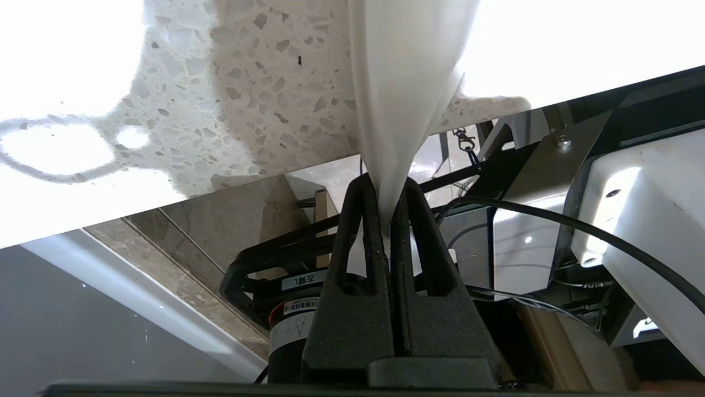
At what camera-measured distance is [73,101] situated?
3.77 inches

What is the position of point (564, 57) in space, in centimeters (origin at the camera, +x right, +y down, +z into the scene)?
(6.0, -4.1, 10.2)

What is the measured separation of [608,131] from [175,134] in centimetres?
30.0

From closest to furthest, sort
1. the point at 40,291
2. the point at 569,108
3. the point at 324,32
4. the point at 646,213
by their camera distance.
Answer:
the point at 324,32, the point at 646,213, the point at 569,108, the point at 40,291

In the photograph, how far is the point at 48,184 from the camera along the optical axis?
4.53 inches

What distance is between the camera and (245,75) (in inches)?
3.76

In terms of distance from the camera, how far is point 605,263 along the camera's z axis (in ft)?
1.086

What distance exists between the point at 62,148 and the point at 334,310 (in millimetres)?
95

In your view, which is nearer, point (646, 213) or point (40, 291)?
point (646, 213)

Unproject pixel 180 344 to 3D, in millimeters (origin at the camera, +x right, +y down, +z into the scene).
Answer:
(-360, 303, 735)

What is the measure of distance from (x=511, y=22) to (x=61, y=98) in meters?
0.122

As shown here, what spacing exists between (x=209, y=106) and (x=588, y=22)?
10.6 centimetres

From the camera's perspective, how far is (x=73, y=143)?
105mm

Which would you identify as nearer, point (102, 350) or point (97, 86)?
point (97, 86)

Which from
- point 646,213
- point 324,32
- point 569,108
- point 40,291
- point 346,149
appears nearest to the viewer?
point 324,32

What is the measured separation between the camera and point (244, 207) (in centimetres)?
89.9

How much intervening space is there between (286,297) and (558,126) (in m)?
0.283

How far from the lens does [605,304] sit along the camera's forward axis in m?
0.393

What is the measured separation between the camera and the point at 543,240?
0.289 metres

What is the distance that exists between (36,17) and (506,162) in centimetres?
27.6

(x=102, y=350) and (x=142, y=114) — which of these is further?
(x=102, y=350)

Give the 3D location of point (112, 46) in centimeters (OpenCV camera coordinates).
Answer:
(-5.9, -3.7, 8.6)

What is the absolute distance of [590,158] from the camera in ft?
0.857
